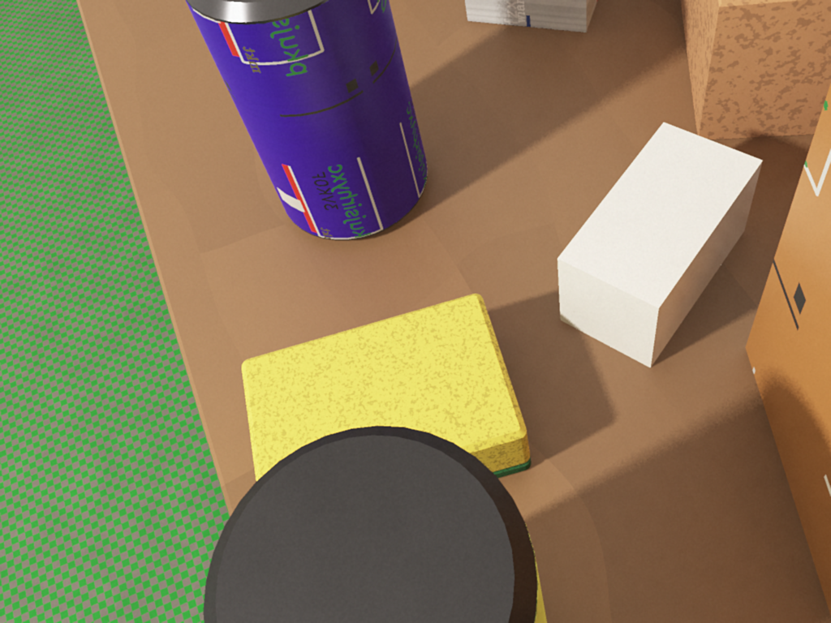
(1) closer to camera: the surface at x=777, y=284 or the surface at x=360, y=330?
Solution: surface at x=777, y=284
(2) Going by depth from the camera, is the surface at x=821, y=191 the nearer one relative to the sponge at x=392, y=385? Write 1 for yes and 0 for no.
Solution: 1
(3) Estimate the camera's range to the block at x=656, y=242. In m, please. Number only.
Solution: 0.286
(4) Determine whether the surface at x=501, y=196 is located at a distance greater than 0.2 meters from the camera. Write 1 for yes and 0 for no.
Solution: 1
